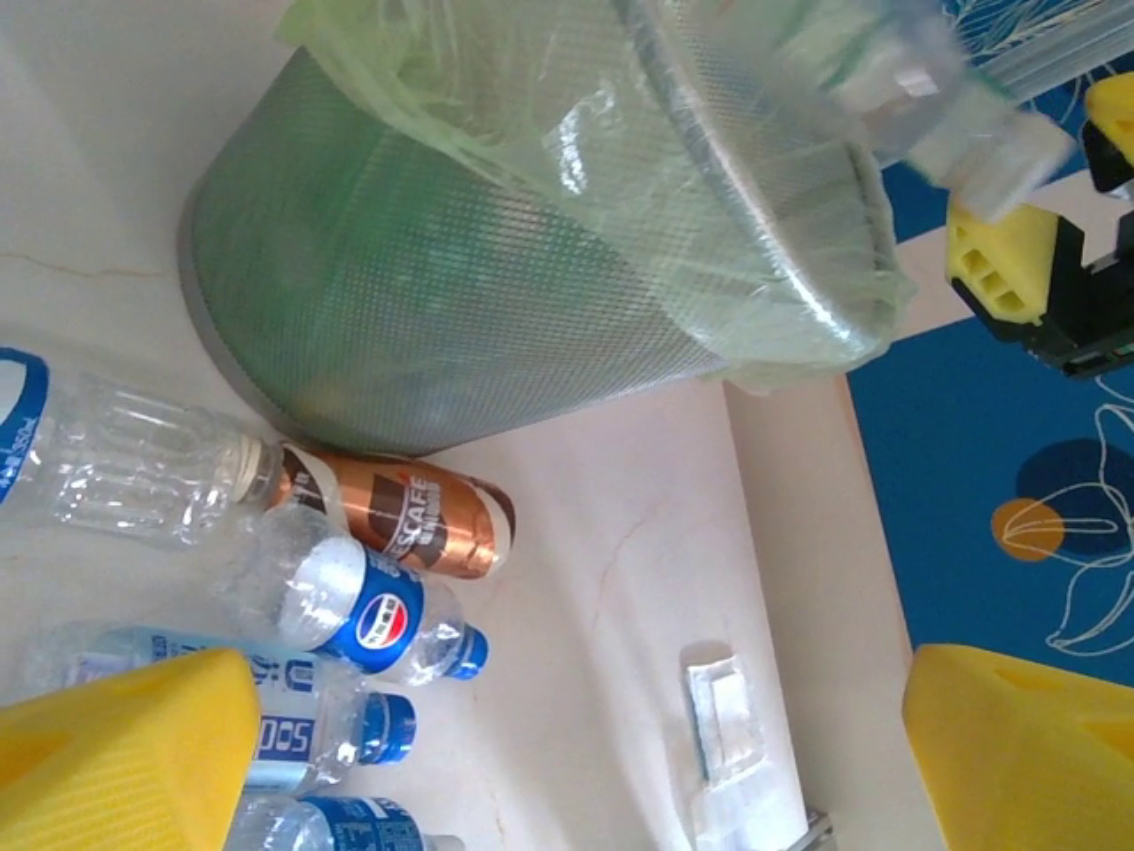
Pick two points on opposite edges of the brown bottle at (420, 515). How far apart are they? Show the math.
Actual span ≈ 13.0 cm
Endpoints: (283, 473), (511, 544)
Span in the image = √((511 − 283)² + (544 − 473)²) = 239 px
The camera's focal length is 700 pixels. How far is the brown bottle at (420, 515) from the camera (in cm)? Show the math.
Depth = focal length × actual span / span in the image = 700 × 13.0 / 239 = 38.1 cm
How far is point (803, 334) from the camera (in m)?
0.24
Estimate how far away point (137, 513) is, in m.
0.28
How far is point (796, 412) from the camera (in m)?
0.84
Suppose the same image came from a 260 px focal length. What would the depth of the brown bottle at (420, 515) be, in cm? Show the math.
Depth = focal length × actual span / span in the image = 260 × 13.0 / 239 = 14.1 cm
